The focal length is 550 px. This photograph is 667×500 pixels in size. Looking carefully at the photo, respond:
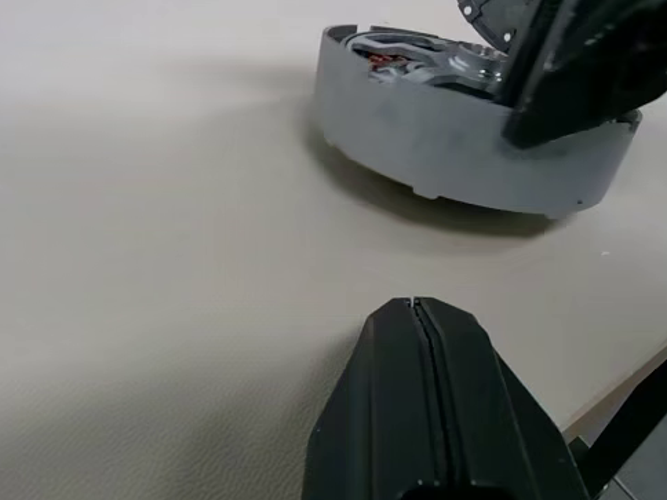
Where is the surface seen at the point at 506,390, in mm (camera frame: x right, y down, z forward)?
(22, 18, 65)

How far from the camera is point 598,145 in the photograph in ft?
0.39

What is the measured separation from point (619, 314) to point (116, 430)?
0.10 meters

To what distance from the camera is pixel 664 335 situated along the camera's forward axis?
0.11 m

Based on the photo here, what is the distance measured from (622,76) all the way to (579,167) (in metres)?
0.02

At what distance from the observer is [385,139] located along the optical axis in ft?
0.42

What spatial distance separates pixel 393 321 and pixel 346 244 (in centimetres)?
3.9

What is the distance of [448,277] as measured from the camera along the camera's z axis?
0.12 metres

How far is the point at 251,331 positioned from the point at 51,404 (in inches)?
1.33

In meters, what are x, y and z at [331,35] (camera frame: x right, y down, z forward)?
(-0.001, -0.060, 0.152)

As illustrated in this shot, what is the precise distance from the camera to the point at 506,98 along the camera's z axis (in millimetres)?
114

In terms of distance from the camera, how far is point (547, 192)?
0.12m

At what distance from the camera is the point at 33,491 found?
0.07 meters

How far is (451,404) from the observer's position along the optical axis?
2.51 inches

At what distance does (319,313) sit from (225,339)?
0.060ft

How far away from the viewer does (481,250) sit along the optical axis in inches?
4.94

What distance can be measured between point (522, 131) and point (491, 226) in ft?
0.10

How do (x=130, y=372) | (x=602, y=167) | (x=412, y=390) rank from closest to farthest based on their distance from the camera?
1. (x=412, y=390)
2. (x=130, y=372)
3. (x=602, y=167)

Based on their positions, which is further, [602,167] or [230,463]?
[602,167]

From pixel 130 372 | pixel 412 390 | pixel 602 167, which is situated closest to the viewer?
pixel 412 390

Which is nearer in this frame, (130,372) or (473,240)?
(130,372)

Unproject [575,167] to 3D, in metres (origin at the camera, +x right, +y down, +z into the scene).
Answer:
(0.056, -0.019, 0.122)
